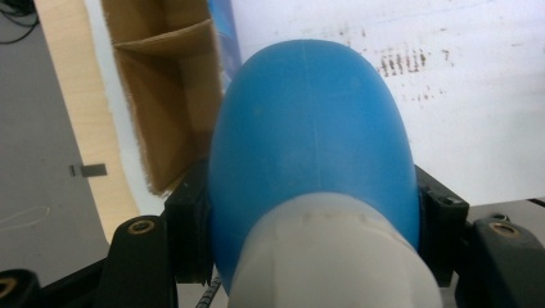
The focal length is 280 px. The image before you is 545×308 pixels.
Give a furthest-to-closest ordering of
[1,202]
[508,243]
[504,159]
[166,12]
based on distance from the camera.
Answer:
[1,202] > [504,159] > [166,12] > [508,243]

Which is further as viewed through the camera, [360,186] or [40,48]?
[40,48]

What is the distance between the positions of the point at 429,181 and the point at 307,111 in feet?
0.150

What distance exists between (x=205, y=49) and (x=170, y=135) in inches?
5.05

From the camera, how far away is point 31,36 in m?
1.044

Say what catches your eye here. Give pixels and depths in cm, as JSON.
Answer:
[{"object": "bottle", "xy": [311, 146], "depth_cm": 7.1}]

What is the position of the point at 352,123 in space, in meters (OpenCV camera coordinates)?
(0.021, -0.008, 0.074)

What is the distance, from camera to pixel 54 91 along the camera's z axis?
3.519 feet

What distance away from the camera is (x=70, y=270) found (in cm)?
122.2

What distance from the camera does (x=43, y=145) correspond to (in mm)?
1117

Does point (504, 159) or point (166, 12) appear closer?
point (166, 12)

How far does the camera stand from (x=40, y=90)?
3.530ft

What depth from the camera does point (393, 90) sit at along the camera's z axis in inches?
16.43

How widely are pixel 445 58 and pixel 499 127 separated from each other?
13.9 cm

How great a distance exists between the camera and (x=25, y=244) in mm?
1206

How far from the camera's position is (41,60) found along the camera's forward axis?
1056 mm

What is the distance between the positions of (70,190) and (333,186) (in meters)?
1.383

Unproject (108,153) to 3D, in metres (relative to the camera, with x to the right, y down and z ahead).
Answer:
(-0.277, -0.002, 0.468)
